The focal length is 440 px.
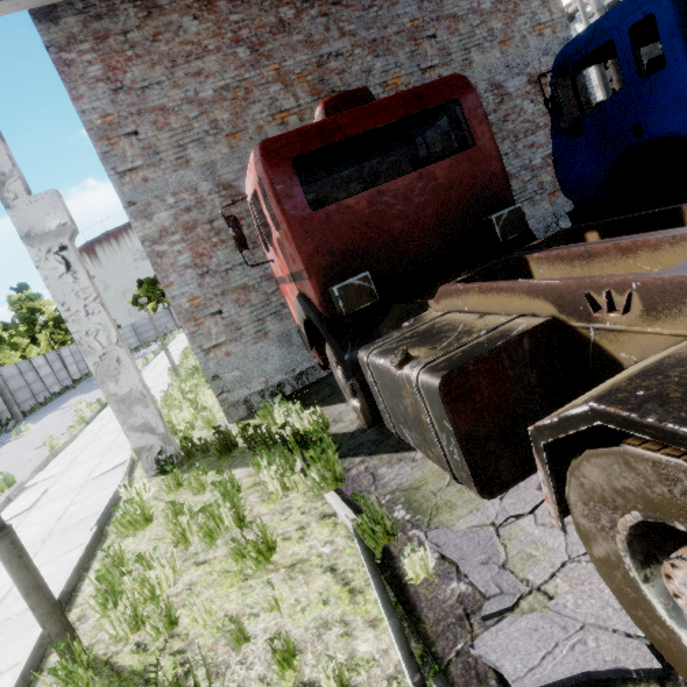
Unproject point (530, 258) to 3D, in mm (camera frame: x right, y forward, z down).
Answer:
(1500, 3517, -694)

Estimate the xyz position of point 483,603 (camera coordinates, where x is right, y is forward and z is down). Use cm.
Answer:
(85, 277, 158)

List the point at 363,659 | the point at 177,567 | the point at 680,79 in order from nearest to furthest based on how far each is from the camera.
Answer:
the point at 363,659 → the point at 177,567 → the point at 680,79

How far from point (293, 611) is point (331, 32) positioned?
31.3ft

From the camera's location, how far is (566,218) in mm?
10323

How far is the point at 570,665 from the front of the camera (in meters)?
2.19

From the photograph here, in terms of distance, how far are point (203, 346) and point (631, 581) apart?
24.4 ft

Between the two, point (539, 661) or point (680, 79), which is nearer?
point (539, 661)

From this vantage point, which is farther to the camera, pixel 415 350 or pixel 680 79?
pixel 680 79

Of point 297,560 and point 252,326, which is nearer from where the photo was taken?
point 297,560

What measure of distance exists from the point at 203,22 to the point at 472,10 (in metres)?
5.68

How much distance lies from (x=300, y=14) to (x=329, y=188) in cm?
333

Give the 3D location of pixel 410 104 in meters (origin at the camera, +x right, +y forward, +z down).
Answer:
(0.77, 4.95, -2.78)

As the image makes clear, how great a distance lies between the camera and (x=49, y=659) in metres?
3.93

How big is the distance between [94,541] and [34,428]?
19097mm

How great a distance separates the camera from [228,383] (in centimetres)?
845

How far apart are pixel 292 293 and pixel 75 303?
368 centimetres

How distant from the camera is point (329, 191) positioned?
340 inches

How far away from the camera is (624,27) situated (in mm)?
5350

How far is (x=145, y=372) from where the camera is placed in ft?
81.6

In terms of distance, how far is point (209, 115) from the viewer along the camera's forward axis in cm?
784

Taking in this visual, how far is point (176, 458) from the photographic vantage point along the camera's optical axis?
7280 millimetres

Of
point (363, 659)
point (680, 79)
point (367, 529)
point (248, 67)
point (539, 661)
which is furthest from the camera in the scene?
point (248, 67)
